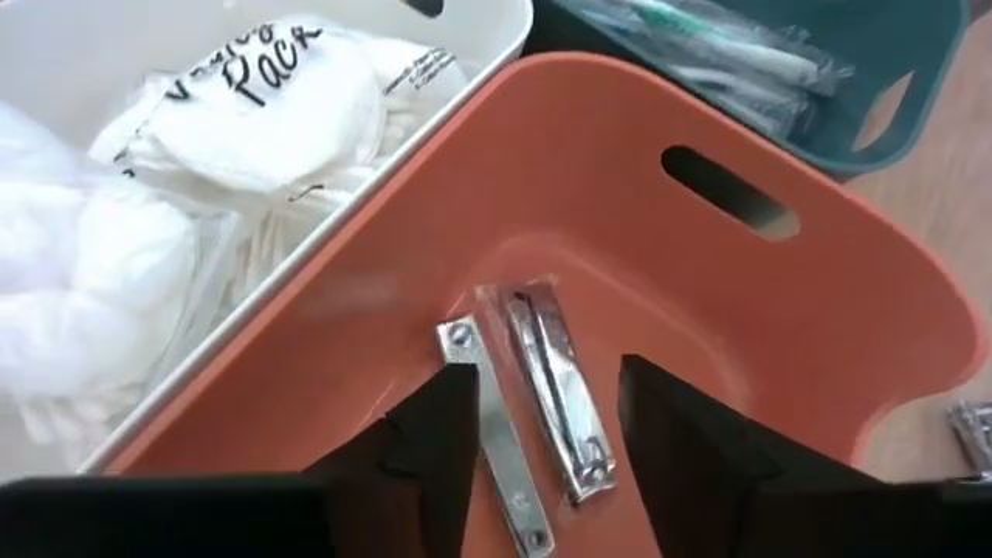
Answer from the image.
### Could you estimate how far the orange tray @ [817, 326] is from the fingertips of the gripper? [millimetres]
107 mm

